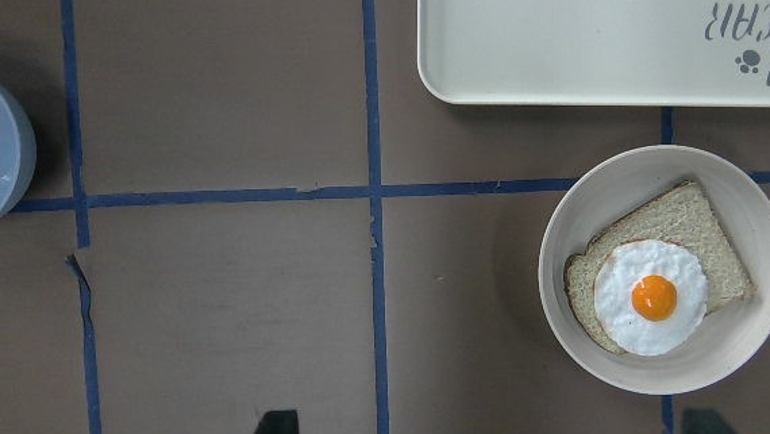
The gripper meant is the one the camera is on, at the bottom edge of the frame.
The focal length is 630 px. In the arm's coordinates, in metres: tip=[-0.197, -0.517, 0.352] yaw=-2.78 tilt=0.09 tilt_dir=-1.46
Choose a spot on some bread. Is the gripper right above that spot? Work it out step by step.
Bread: pixel (680, 218)
Going straight down, the gripper lands at: (445, 262)
Gap right in the picture ≈ 0.185 m
Gap up in the picture ≈ 0.032 m
Picture right, in the arm's axes = (cos(yaw), sin(yaw)) = (cos(-2.78), sin(-2.78)) = (-0.935, -0.354)
Picture up, in the arm's axes = (-sin(yaw), cos(yaw)) = (0.354, -0.935)
Move = gap right × picture right + gap up × picture up = 0.185 × (-0.935, -0.354) + 0.032 × (0.354, -0.935) = (-0.162, -0.095) m
Target = tip + move = (-0.197, -0.517) + (-0.162, -0.095) = (-0.359, -0.612) m
Distance to move = √((-0.162)² + (-0.095)²) = 0.188 m
Lined up (within 0.02 m)? 0.188 ≥ 0.02, so no
